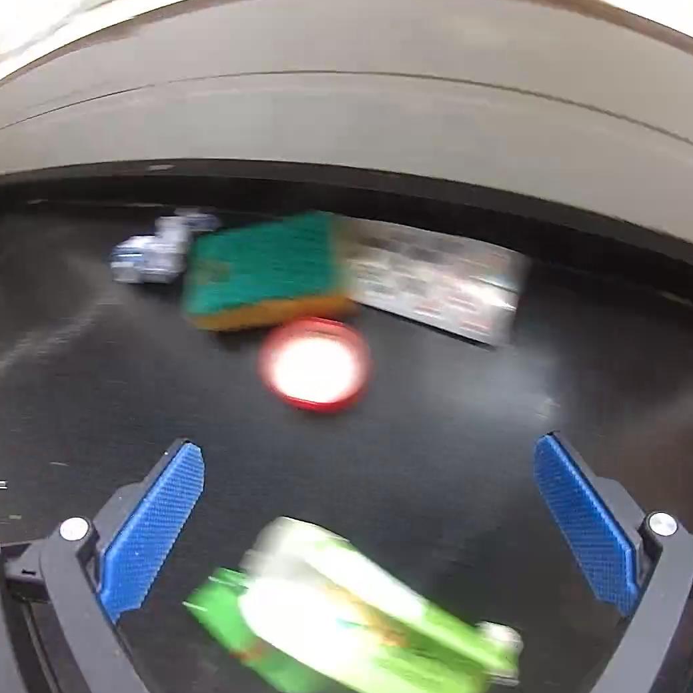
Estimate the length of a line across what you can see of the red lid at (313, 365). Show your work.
Physical size ≈ 5.0 cm
Endpoints: (305, 408), (323, 319)
Size in the image = √((323 − 305)² + (408 − 319)²) = 91 px
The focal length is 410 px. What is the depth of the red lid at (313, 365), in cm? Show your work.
Depth = focal length × physical size ÷ size in the image = 410 × 5.0 ÷ 91 = 22.5 cm
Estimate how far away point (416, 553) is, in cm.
18.2
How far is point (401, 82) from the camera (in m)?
0.20
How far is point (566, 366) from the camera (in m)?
0.20
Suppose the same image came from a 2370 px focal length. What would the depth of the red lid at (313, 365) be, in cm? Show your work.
Depth = focal length × physical size ÷ size in the image = 2370 × 5.0 ÷ 91 = 130.2 cm
